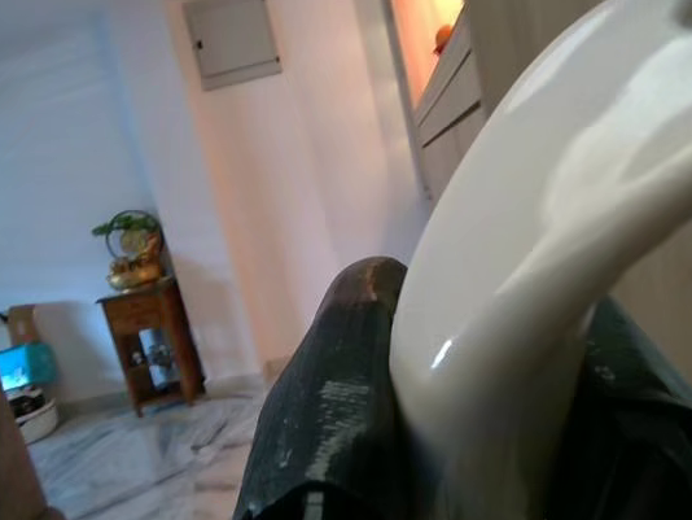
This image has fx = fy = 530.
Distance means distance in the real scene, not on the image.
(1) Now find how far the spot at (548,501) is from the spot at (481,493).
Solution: About 12 mm.
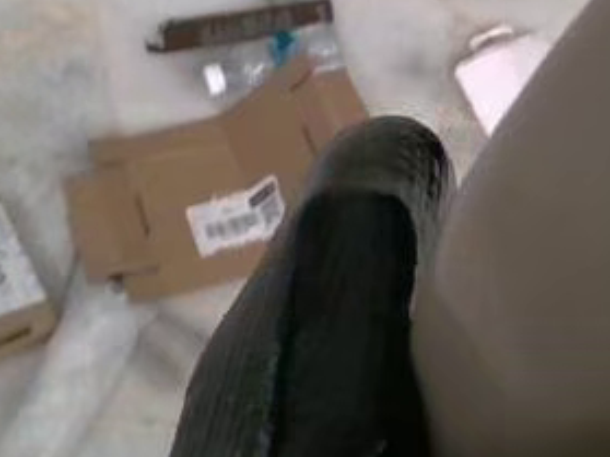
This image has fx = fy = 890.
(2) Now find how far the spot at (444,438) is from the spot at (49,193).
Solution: About 756 mm.
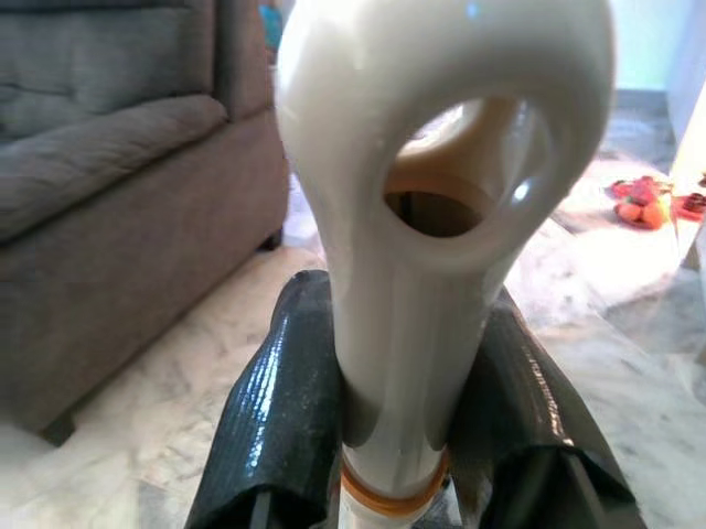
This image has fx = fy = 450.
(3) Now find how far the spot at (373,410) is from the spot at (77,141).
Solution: About 967 mm.
